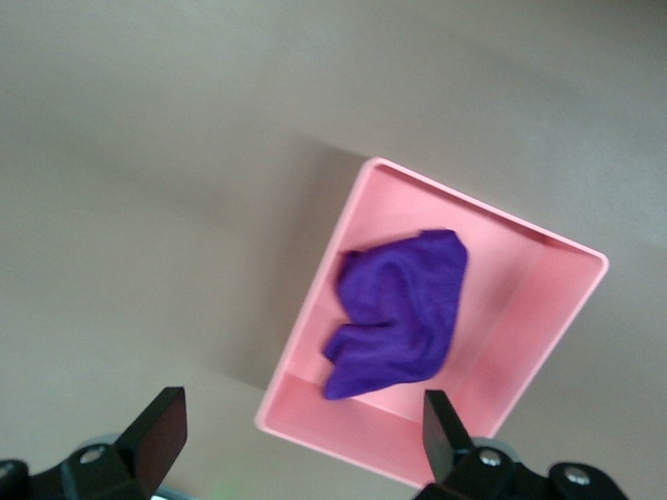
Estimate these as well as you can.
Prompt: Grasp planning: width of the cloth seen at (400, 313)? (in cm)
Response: About 13.7cm, judging by the image.

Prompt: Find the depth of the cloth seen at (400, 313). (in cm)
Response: The cloth seen at (400, 313) sits about 46.0cm away.

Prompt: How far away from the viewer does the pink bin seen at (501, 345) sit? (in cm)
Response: Its depth is about 47.3cm.

